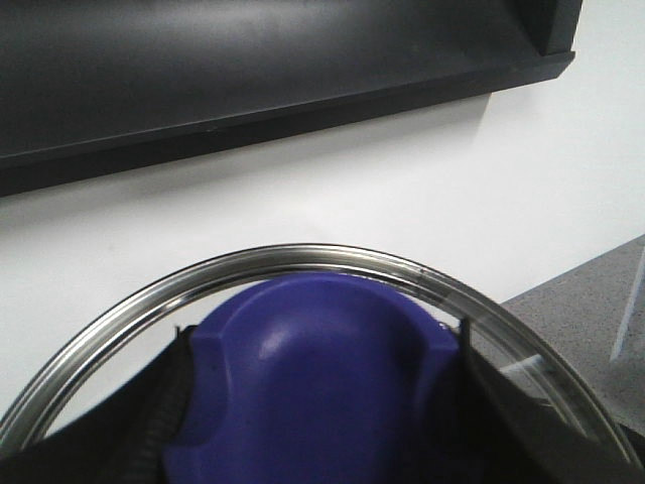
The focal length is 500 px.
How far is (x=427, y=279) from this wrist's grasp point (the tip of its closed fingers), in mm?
78

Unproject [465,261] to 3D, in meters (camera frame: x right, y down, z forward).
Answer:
(0.160, 0.045, 0.563)

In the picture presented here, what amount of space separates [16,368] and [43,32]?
8.79 inches

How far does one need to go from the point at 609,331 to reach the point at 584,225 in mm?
148

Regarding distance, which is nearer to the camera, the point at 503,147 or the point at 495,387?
the point at 495,387

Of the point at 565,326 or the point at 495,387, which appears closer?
the point at 495,387

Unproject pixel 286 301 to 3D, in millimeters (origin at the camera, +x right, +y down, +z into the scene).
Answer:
(-9, 19, 116)

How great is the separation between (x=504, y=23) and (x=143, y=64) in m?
0.282

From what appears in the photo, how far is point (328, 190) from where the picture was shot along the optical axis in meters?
0.425

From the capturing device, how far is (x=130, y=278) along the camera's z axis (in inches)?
14.13

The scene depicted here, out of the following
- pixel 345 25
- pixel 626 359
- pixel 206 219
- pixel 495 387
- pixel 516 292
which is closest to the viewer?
pixel 495 387

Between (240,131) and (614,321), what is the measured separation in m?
0.537

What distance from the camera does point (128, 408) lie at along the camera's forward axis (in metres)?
0.075

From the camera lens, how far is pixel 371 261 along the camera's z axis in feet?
0.601

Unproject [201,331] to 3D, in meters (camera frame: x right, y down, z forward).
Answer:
(-0.025, 0.023, 0.103)

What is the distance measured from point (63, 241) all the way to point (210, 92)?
140 millimetres

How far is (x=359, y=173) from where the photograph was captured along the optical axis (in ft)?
1.430

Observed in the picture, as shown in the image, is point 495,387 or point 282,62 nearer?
point 495,387

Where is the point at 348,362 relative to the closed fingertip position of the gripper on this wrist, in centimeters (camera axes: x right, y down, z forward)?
(0.6, -0.1, -0.4)

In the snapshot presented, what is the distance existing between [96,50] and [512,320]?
0.240m

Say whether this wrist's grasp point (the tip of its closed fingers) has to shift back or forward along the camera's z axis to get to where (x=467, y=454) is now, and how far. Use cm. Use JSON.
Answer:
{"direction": "back", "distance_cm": 2.9}

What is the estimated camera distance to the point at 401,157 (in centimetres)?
45.5

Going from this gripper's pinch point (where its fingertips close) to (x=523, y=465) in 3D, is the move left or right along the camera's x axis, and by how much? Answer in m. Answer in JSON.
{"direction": "right", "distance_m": 0.027}

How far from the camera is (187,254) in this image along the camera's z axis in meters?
0.376

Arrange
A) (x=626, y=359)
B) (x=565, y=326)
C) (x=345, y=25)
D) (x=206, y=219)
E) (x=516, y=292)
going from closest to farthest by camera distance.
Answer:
(x=345, y=25) → (x=206, y=219) → (x=626, y=359) → (x=565, y=326) → (x=516, y=292)

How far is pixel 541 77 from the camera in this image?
1.374ft

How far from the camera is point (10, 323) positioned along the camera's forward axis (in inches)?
12.85
